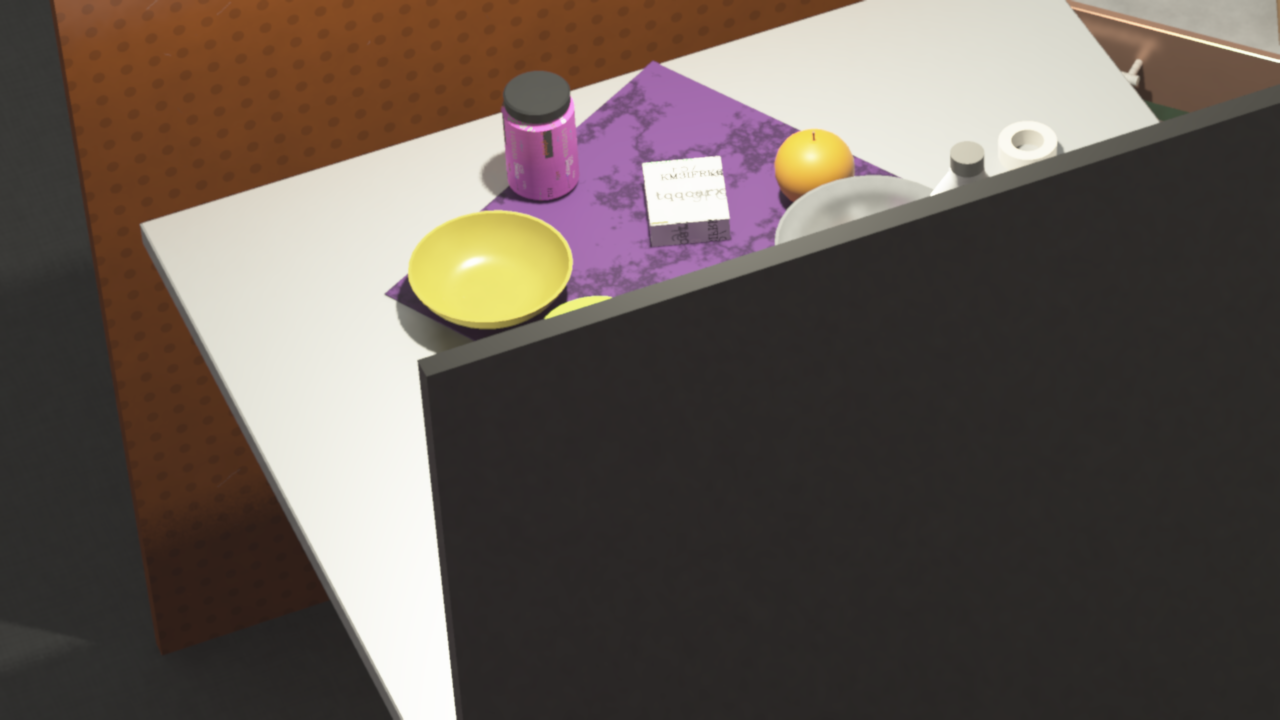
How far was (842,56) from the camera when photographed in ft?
16.20

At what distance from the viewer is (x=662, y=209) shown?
15.553ft

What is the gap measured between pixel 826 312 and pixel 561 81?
0.92 m

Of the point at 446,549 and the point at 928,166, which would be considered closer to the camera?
the point at 446,549

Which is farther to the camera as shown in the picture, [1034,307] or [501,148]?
[501,148]

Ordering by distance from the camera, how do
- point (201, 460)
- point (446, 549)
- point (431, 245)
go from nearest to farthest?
point (446, 549) → point (431, 245) → point (201, 460)

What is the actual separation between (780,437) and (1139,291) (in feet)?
1.04

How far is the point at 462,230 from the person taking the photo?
4.73 m

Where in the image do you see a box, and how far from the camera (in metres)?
(686,201), 4.747 metres

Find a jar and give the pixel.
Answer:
(540, 136)

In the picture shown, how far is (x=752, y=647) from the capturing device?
4.11 metres

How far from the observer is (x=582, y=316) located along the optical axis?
12.479 feet

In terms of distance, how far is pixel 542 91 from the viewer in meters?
4.74

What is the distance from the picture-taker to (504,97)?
474.2 centimetres

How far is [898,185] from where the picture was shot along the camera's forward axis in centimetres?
472.0

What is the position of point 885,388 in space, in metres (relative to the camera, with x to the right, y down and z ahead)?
(0.195, 0.023, 3.974)

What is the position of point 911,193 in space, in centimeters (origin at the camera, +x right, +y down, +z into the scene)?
(25.5, -15.7, 471.9)

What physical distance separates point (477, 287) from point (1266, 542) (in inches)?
32.95

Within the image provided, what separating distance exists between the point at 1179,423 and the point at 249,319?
989 mm
